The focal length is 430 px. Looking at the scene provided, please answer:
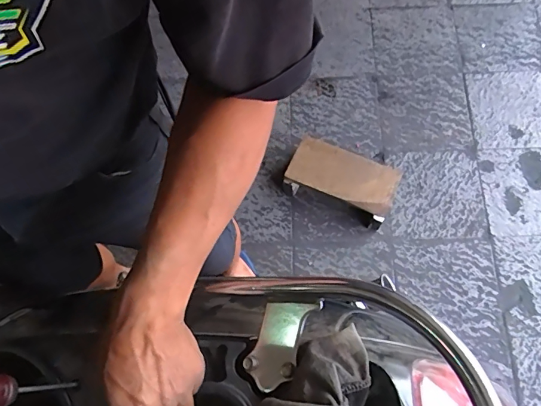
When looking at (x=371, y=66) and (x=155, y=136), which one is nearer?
(x=155, y=136)

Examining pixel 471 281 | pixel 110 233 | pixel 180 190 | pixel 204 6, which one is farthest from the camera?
pixel 471 281

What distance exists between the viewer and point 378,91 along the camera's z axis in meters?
1.43

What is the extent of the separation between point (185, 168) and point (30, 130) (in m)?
0.12

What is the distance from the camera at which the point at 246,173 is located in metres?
0.39

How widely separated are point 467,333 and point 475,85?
2.663 ft

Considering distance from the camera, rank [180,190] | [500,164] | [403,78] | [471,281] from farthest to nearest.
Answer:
[403,78]
[500,164]
[471,281]
[180,190]

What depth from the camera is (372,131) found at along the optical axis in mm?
1374

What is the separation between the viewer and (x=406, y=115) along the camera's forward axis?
138.1 cm

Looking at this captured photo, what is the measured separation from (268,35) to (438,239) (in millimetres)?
1065

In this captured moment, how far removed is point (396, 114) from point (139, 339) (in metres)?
1.21

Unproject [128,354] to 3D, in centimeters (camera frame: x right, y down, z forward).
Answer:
(-11.8, 12.8, 35.6)

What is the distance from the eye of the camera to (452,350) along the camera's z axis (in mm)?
332

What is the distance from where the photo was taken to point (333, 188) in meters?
1.20

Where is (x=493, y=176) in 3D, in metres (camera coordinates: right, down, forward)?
(0.682, -0.078, 1.271)

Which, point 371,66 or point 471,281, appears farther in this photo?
point 371,66

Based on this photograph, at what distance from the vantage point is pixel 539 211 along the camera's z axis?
1202 mm

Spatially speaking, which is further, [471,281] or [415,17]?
[415,17]

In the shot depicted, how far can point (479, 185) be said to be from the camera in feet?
4.14

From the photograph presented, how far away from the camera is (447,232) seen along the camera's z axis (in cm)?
121.9

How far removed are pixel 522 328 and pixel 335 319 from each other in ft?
2.95

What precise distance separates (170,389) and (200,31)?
0.28 metres

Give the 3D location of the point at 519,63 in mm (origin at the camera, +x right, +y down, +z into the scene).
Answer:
(829, -460, 1410)
